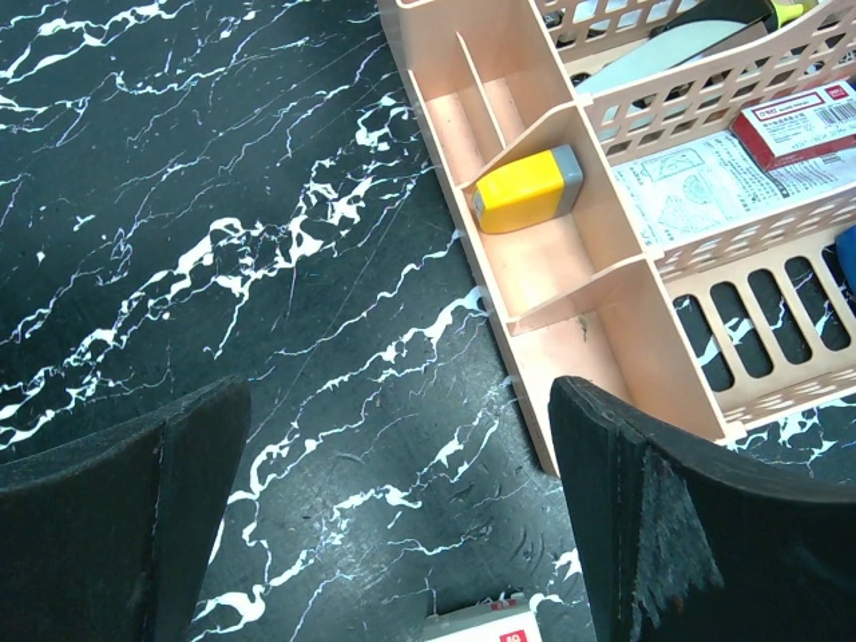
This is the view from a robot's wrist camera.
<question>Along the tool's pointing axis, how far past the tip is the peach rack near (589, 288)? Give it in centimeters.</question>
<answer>It's 8.7 cm.</answer>
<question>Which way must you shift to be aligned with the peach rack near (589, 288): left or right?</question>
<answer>Pretty sure it's right.</answer>
